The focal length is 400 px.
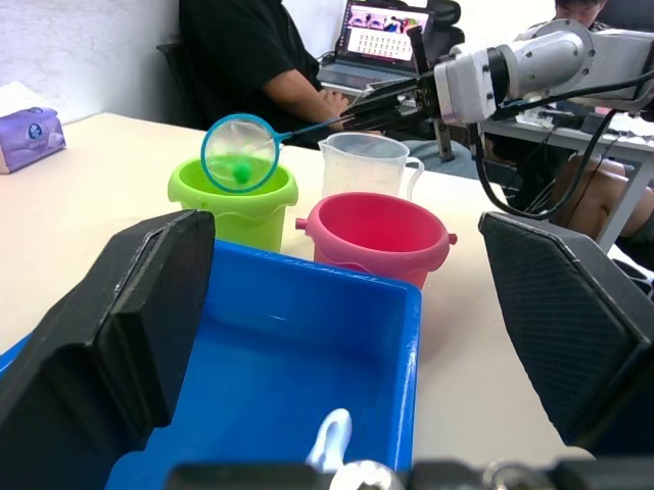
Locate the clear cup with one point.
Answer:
(366,166)

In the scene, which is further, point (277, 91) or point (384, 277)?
point (277, 91)

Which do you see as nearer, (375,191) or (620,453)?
(620,453)

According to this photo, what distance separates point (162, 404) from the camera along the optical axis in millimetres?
69

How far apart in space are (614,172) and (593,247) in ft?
4.29

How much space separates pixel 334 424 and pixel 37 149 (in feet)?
1.91

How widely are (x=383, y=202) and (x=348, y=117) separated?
10.0 centimetres

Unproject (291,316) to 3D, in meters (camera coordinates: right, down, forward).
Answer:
(-0.025, 0.053, 0.298)

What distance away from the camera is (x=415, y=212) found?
34.2 centimetres

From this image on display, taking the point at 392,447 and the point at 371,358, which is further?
the point at 371,358

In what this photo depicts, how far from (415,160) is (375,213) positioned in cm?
11.3

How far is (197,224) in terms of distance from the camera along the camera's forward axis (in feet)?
0.28

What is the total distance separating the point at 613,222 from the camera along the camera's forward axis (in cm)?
112.5

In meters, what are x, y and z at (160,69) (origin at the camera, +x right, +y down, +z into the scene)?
(-0.384, -0.408, 0.928)

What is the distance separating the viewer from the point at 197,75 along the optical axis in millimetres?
964

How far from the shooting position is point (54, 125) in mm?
592

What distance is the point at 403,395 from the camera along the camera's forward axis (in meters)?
0.20

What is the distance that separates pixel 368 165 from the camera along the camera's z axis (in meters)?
0.38
